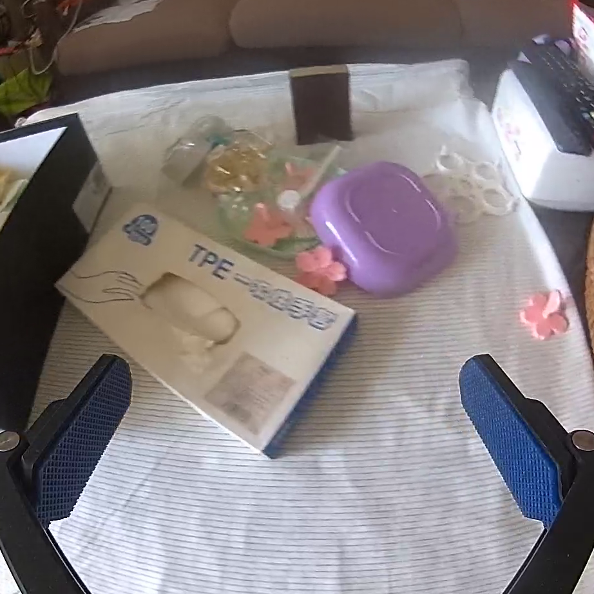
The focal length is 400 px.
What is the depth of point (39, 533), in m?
0.041
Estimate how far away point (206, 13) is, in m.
0.991
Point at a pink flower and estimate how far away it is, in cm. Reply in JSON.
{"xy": [321, 265], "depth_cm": 33.7}
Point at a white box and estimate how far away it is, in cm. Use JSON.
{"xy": [551, 171], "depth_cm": 33.4}
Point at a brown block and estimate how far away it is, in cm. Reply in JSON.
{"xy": [321, 105], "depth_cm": 44.8}
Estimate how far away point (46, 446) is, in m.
0.064
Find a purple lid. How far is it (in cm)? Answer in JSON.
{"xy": [383, 230], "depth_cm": 33.3}
